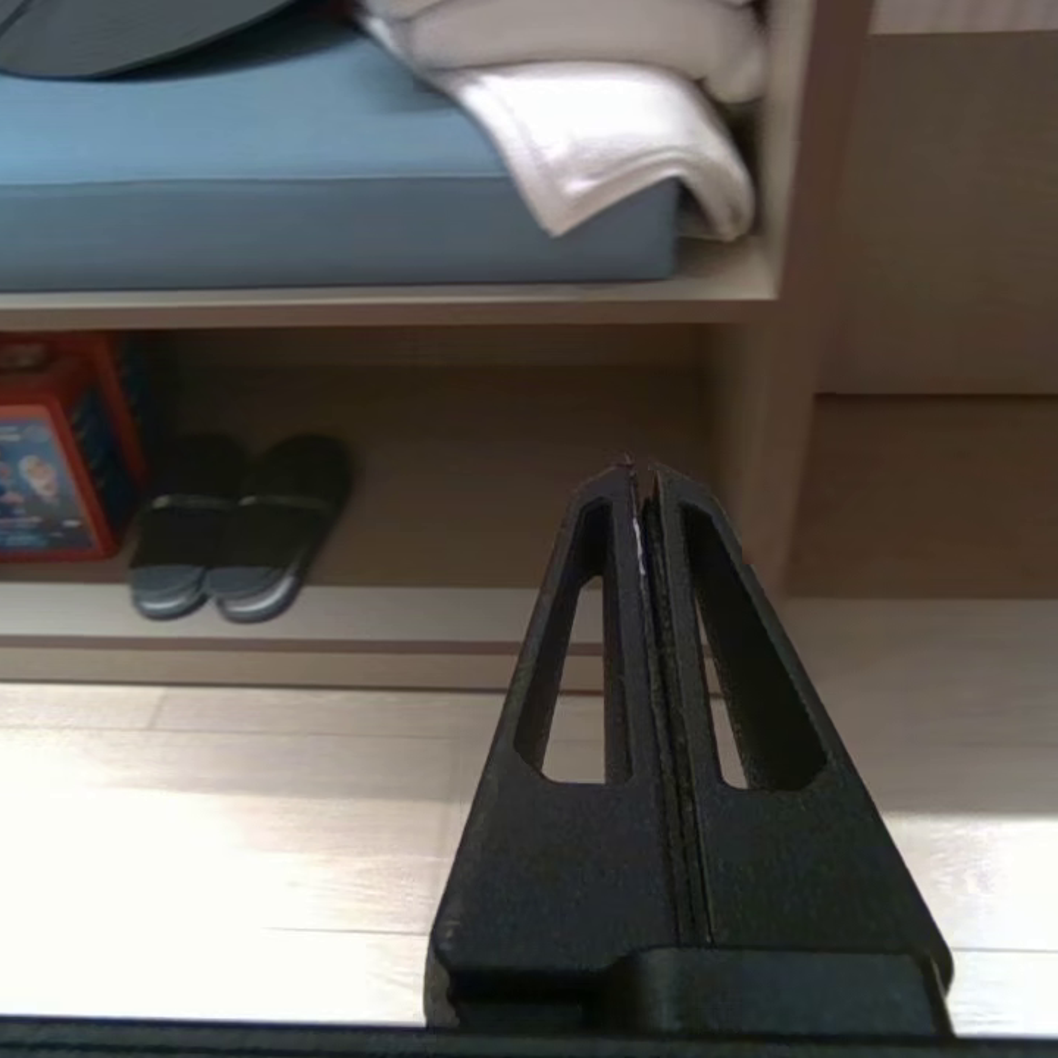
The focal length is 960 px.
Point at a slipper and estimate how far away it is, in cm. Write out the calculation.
Pixel: (282, 519)
Endpoints: (238, 507), (319, 549)
Size in the image = √((319 − 238)² + (549 − 507)²) = 91 px
Real size ≈ 10.1 cm
Distance = focal length × real size ÷ size in the image = 960 × 10.1 ÷ 91 = 106.5 cm
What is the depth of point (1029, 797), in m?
0.844
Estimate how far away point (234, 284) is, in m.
0.705
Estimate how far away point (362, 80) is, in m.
0.758
